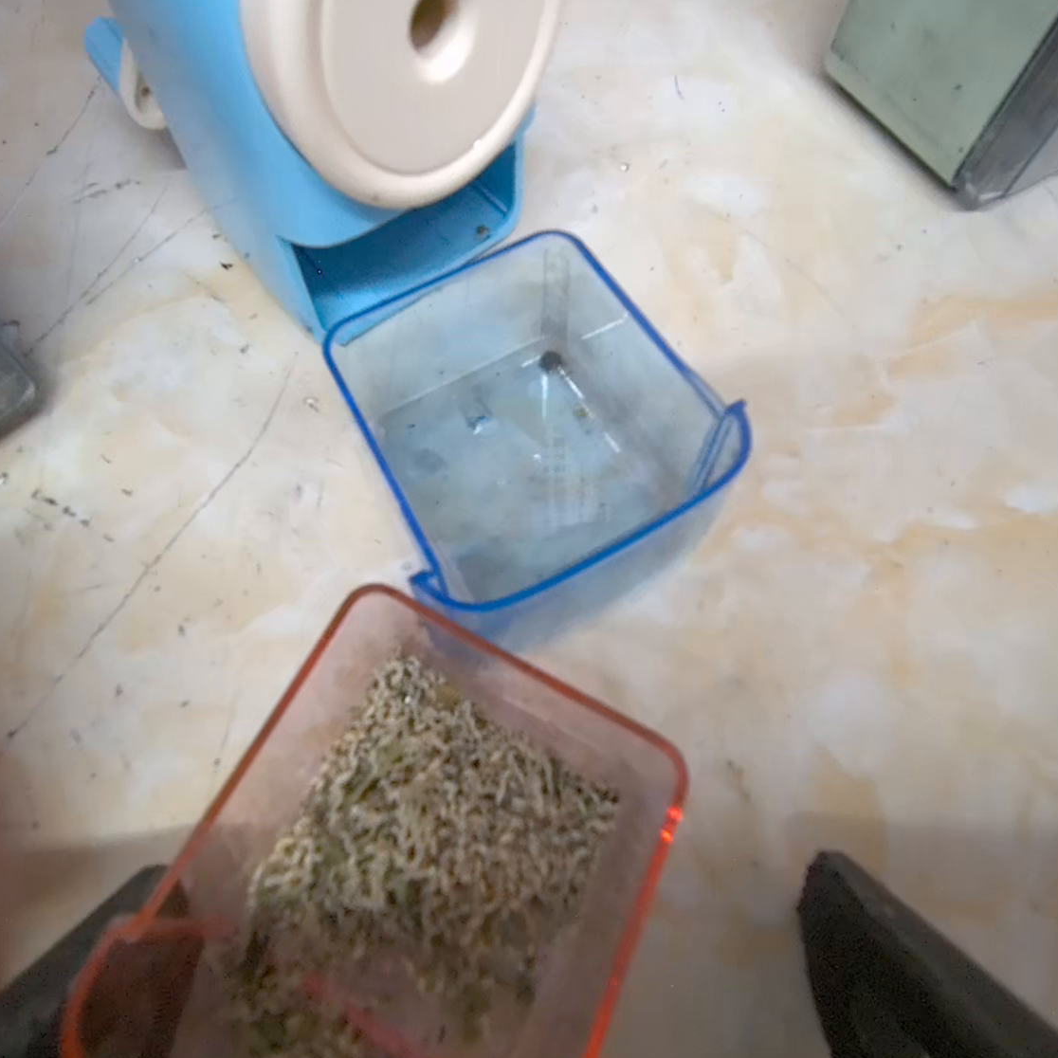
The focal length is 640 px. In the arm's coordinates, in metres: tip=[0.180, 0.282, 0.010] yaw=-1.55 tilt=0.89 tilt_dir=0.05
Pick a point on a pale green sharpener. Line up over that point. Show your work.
Pale green sharpener: at (1008, 80)
Going straight down, the gripper lands at: (492, 912)
Gap right in the picture: about 0.109 m
Gap up in the picture: about 0.146 m
Picture right, in the arm's axes = (cos(yaw), sin(yaw)) = (cos(-1.55), sin(-1.55)) = (0.021, -1.000)
Picture up, in the arm's axes = (-sin(yaw), cos(yaw)) = (1.000, 0.021)
Move = gap right * picture right + gap up * picture up = 0.109 * (0.021, -1.000) + 0.146 * (1.000, 0.021) = (0.148, -0.106) m
New position = tip + move = (0.180, 0.282) + (0.148, -0.106) = (0.328, 0.176) m
Distance to move = sqrt(0.148^2 + (-0.106)^2) = 0.182 m
Lined up before moving (within 0.02 m)? 0.182 >= 0.02, so no
